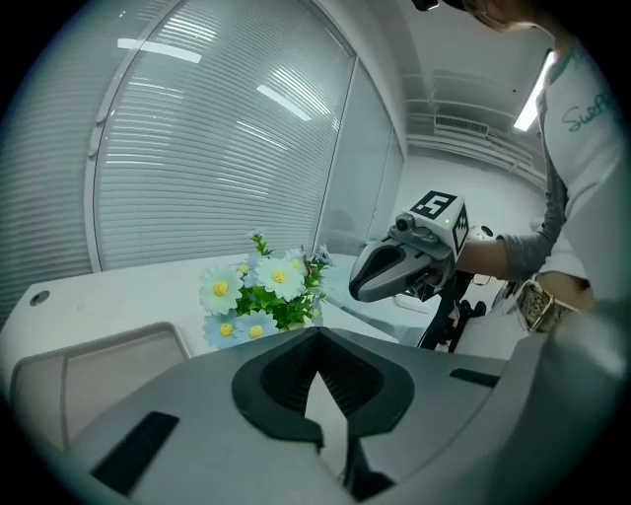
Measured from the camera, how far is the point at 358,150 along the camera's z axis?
1.078 meters

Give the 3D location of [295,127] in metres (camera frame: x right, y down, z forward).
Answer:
(-0.103, -0.632, 0.613)

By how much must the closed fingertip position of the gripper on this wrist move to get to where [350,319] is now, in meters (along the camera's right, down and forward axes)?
(0.078, 0.109, 0.237)

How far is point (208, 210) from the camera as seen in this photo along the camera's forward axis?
1.605ft

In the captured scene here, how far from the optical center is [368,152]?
1.215 m

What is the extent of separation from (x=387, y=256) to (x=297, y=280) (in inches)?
5.54

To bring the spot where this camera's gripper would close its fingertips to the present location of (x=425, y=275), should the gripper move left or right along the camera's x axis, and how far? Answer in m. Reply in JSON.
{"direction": "right", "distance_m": 0.133}

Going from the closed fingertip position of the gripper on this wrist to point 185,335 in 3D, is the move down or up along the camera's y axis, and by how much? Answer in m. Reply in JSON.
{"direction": "down", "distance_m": 0.083}

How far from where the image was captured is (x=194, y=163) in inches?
15.27

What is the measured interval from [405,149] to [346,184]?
2255mm

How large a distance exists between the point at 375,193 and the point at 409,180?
1474 millimetres

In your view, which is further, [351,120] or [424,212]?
[351,120]

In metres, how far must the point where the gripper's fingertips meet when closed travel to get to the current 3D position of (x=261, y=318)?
0.052

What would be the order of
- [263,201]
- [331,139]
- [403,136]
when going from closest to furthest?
[263,201]
[331,139]
[403,136]

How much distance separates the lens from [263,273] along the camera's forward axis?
0.103 meters

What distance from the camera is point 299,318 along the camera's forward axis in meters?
0.166

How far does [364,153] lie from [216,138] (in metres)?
1.208

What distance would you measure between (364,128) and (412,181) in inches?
76.66

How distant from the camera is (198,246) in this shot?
0.502 m

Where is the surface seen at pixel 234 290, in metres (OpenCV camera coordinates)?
(-0.055, 0.025, 0.092)

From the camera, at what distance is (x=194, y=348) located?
16.8 cm

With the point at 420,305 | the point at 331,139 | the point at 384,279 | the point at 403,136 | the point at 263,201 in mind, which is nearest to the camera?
the point at 384,279

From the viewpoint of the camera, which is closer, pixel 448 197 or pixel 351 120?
pixel 448 197

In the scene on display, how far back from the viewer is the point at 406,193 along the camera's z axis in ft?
7.998

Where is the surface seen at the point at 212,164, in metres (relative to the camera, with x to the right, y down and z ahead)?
(-0.381, -0.330, 0.436)

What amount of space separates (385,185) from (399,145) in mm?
853

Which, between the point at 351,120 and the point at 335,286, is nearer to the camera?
the point at 335,286
